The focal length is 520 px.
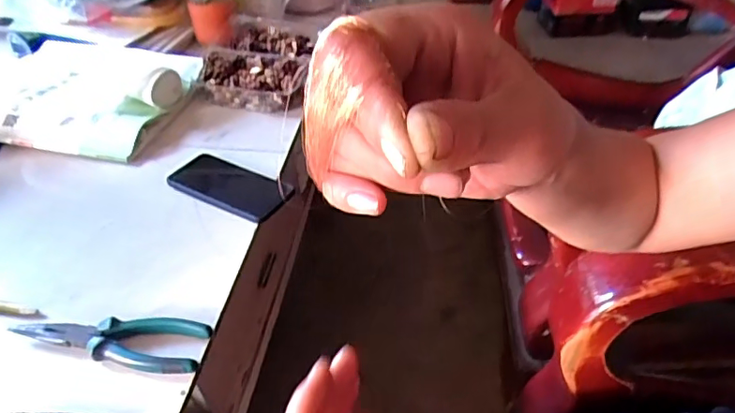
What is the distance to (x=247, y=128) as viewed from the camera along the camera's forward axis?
0.816 meters

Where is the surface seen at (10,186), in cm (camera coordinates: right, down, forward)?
(-43.3, -2.2, 71.2)

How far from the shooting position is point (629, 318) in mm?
468

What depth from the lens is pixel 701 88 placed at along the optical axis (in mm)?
1027

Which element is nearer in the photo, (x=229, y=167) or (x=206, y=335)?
(x=206, y=335)

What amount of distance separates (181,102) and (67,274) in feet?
1.044

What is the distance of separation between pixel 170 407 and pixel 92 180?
36.2 centimetres

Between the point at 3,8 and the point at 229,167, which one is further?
the point at 3,8

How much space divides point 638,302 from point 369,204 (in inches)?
15.28

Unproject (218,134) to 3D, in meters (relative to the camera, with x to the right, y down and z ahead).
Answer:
(-0.210, -0.103, 0.800)

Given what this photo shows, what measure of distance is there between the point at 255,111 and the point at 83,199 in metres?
0.266

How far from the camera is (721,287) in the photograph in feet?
1.433

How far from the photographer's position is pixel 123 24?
0.928 metres

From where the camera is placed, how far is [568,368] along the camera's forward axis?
0.528 meters

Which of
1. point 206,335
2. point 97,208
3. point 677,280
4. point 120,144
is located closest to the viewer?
point 677,280

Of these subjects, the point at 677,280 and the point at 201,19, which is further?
the point at 201,19

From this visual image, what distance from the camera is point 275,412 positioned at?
944 mm

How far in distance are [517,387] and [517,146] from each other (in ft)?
2.551

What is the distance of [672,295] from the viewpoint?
448 mm

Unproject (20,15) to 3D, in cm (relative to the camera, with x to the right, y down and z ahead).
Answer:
(-51.6, -28.6, 88.4)

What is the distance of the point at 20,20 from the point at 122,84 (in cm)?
20.8

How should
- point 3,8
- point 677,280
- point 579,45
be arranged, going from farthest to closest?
point 579,45 → point 3,8 → point 677,280

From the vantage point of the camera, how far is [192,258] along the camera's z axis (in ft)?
2.077
